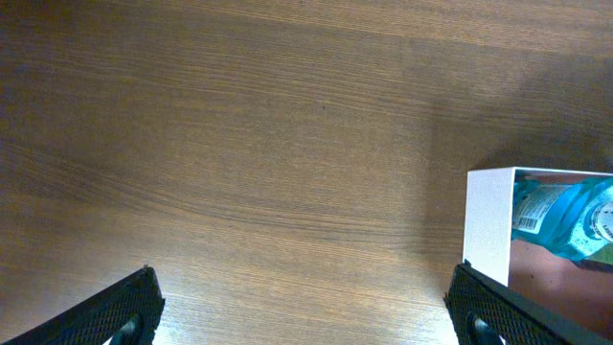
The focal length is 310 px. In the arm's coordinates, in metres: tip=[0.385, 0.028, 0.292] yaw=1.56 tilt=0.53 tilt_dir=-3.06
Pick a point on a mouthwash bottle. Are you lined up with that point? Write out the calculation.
Mouthwash bottle: pixel (562, 212)
Going straight down, the gripper lands at: (319, 216)
Offset right in the image ≈ 0.218 m
Offset up in the image ≈ 0.013 m
Image right, in the arm's axes = (cos(yaw), sin(yaw)) = (cos(1.56), sin(1.56)) = (0.011, 1.000)
Image up, in the arm's axes = (-sin(yaw), cos(yaw)) = (-1.000, 0.011)
Move = offset right * image right + offset up * image up = 0.218 * (0.011, 1.000) + 0.013 * (-1.000, 0.011) = (-0.011, 0.218) m
Goal = tip + move = (0.385, 0.028) + (-0.011, 0.218) = (0.374, 0.246) m
Length of the move = sqrt((-0.011)^2 + 0.218^2) = 0.218 m
Lined up (within 0.02 m)? 0.218 >= 0.02, so no
